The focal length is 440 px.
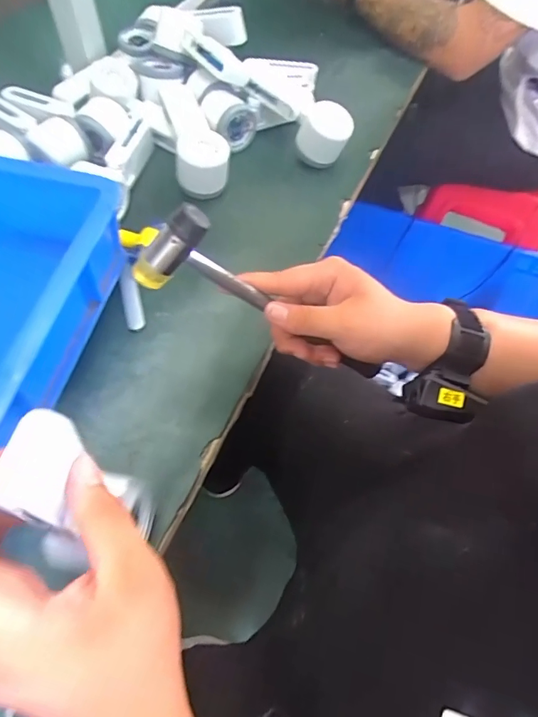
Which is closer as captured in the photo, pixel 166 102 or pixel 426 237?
pixel 166 102

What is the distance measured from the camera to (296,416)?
665 millimetres

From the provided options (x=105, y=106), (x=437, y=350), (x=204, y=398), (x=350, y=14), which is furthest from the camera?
(x=350, y=14)

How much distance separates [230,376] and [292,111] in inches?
13.56

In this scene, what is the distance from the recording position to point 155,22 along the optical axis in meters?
0.608

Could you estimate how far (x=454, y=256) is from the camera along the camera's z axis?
108.5 cm

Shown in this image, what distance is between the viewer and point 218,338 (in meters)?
0.434

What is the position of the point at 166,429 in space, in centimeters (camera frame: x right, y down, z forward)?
(-8.8, 6.1, 38.1)

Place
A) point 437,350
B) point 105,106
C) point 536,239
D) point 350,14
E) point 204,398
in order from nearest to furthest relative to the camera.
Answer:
1. point 437,350
2. point 204,398
3. point 105,106
4. point 350,14
5. point 536,239

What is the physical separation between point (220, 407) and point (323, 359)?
0.337ft

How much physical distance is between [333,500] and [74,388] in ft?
0.938

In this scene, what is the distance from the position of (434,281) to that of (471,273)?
0.088 m

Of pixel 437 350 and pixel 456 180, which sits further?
pixel 456 180

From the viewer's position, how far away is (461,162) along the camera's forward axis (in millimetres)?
1102

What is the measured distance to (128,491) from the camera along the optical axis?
0.313 meters

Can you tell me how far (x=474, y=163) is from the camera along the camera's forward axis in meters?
1.099

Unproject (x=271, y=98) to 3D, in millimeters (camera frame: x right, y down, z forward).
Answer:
(3, -319, 542)

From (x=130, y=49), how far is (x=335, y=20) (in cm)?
45.9

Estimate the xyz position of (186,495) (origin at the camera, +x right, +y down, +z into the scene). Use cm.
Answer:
(-6.6, 11.0, 35.5)

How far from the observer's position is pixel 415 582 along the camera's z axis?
276 millimetres

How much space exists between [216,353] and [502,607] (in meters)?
0.297

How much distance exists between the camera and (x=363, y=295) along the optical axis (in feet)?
1.111
